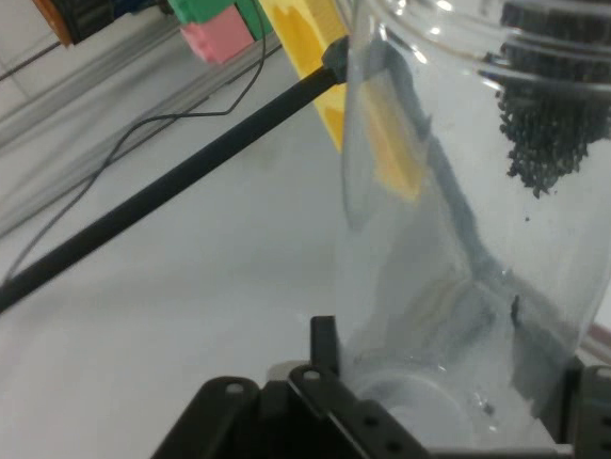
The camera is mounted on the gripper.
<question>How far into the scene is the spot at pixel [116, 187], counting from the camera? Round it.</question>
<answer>It's 80 inches away.</answer>
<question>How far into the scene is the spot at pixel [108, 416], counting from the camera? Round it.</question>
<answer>It's 45 inches away.</answer>
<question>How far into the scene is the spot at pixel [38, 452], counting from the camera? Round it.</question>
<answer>It's 45 inches away.</answer>
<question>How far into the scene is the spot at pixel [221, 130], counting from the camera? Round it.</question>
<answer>It's 79 inches away.</answer>
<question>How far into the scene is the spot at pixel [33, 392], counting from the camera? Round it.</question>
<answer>It's 51 inches away.</answer>
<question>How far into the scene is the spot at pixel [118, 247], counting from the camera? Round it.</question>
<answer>It's 65 inches away.</answer>
